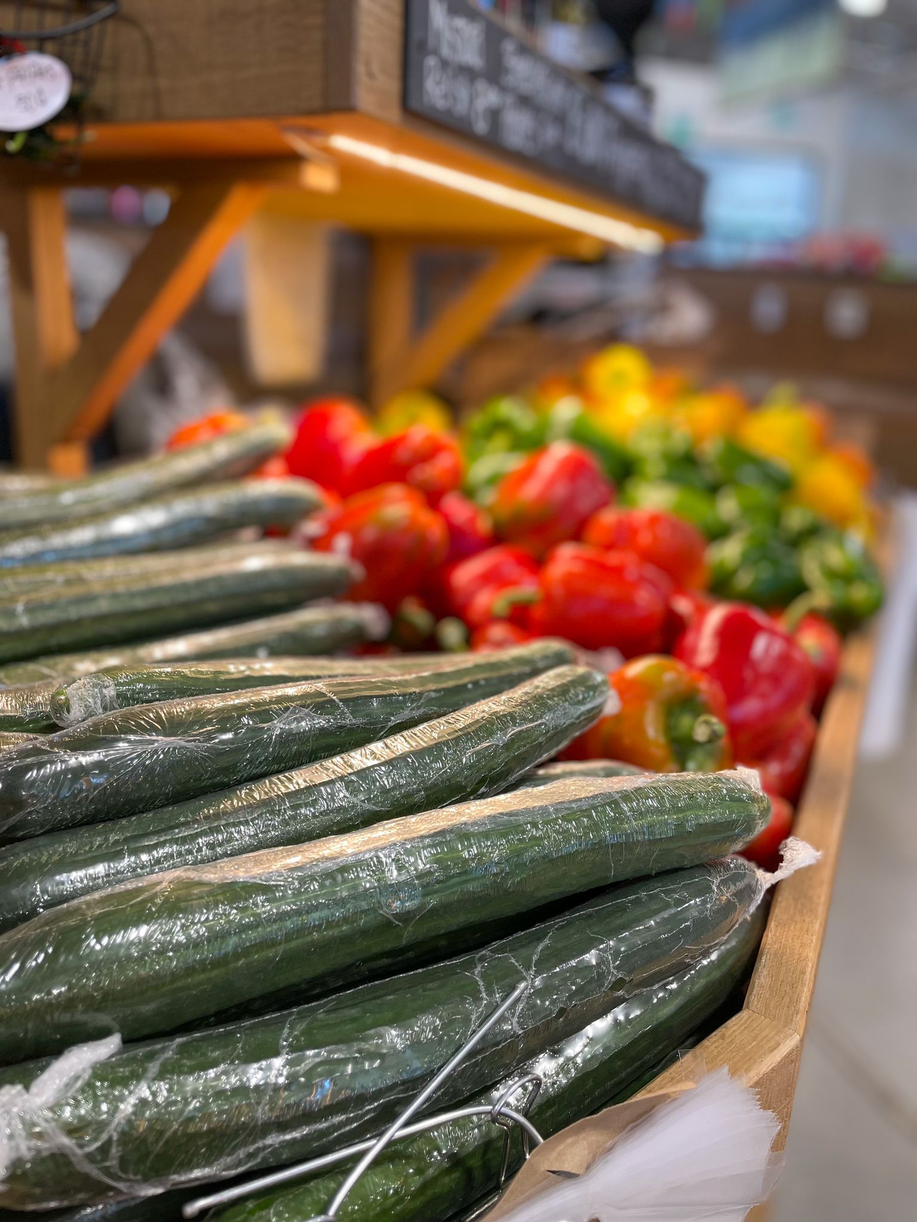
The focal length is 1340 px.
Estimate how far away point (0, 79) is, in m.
0.675
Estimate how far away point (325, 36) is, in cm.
63.4
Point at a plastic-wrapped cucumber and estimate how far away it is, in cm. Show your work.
Location: (218, 681)
Endpoints: (52, 700), (565, 647)
Span in pixels = sqrt((565 - 52)^2 + (700 - 647)^2) = 516 px
Real span ≈ 22.2 cm
Depth = focal length * real span / span in pixels = 1340 * 22.2 / 516 = 57.7 cm
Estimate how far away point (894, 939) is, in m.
1.336
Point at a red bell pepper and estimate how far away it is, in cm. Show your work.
Location: (660, 719)
Endpoints: (570, 744), (725, 718)
Span in pixels = sqrt((725 - 570)^2 + (744 - 718)^2) = 157 px
Real span ≈ 8.0 cm
Depth = focal length * real span / span in pixels = 1340 * 8.0 / 157 = 68.3 cm
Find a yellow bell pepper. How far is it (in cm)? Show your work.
Location: (784, 433)
Endpoints: (739, 429), (823, 437)
Span in pixels = sqrt((823 - 739)^2 + (437 - 429)^2) = 84 px
Real span ≈ 9.2 cm
Depth = focal length * real span / span in pixels = 1340 * 9.2 / 84 = 146.8 cm
